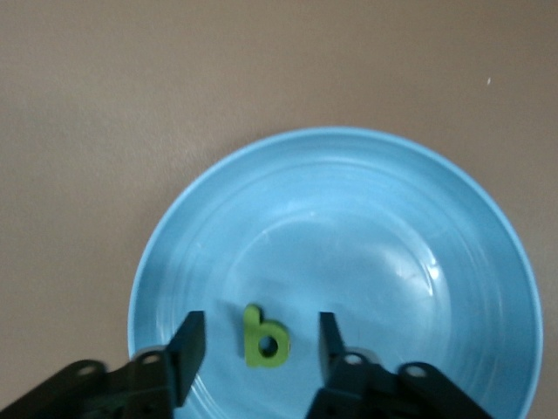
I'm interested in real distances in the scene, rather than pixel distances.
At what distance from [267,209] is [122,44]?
124 mm

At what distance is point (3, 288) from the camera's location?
192mm

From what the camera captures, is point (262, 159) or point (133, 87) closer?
point (262, 159)

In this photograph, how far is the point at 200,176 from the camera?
0.531 feet

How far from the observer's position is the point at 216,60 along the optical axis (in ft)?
0.618

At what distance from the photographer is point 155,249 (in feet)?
0.543

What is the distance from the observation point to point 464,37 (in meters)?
0.186

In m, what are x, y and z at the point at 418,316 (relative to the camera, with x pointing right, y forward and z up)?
(0.074, 0.182, -0.056)

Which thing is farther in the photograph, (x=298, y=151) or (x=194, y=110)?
(x=194, y=110)

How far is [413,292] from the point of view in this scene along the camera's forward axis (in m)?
0.182

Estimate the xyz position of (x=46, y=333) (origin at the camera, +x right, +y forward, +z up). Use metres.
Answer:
(-0.135, 0.192, -0.069)

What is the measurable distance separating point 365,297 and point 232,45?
15.7 cm

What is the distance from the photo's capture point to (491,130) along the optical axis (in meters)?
0.187

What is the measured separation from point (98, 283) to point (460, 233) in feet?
0.655

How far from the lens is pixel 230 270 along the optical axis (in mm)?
183

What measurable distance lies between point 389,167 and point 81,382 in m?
0.153
